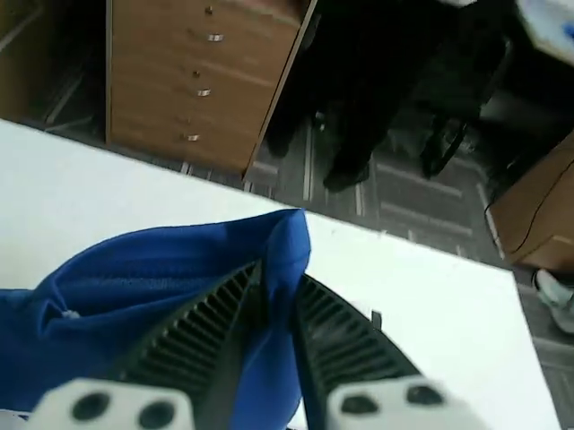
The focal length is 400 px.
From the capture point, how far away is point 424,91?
1.62m

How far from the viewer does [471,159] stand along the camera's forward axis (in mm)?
2148

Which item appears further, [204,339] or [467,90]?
[467,90]

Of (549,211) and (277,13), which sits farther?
(549,211)

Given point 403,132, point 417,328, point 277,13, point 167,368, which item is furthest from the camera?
point 403,132

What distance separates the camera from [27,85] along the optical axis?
4.585ft

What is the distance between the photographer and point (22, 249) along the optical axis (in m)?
0.40

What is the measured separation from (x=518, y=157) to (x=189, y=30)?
179.6 centimetres

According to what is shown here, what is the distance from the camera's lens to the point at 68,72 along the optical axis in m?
1.61

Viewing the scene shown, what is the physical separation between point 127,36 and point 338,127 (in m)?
1.00

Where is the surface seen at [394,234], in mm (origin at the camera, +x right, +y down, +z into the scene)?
(393, 76, 1616)

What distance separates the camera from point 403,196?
5.800 ft

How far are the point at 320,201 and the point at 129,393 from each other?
1520mm

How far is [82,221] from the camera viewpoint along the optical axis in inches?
17.38

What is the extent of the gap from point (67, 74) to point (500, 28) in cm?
175.5

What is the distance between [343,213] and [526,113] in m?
1.23

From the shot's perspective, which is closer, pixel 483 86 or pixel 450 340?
pixel 450 340

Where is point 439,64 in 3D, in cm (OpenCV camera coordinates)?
(60.5, -63.7, 171.7)

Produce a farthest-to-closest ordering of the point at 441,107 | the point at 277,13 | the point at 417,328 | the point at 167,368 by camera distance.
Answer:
the point at 441,107 > the point at 277,13 > the point at 417,328 > the point at 167,368

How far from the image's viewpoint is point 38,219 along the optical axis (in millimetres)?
426

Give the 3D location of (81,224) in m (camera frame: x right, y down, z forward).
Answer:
(-0.232, 0.010, 0.439)

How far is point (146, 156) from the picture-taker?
1498 mm

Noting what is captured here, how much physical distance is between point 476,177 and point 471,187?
0.341 ft
